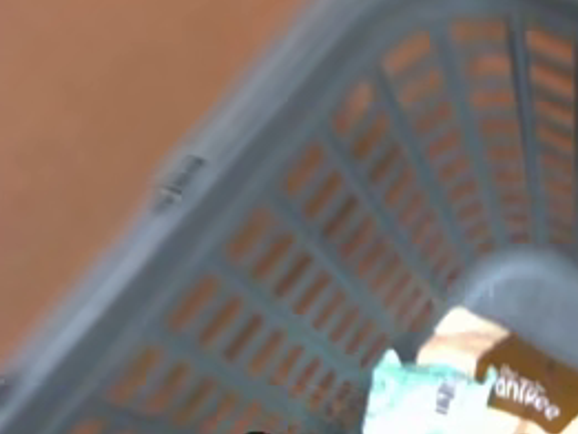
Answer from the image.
Which one is less deep in the scene, the surface at (54, 91) or the surface at (289, 47)?
Answer: The surface at (289, 47)
distance from the surface at (339, 337) to the surface at (54, 91) (cm)?
Answer: About 18.7 centimetres
If I'm looking through this camera, how far away is the surface at (27, 242) (cm)?
Answer: About 37.4 centimetres
closest to cam between the surface at (339, 337) and the surface at (477, 85)?
Answer: The surface at (477, 85)
How far away from the viewer does the surface at (435, 9) sit (cm)?
Answer: About 29.5 centimetres
What's the distance between the surface at (435, 9) and the surface at (289, 47) (cm)?
Answer: About 6.6 centimetres
What's the distance to the surface at (470, 353) from the camera position (cm)?
Answer: About 41.1 centimetres
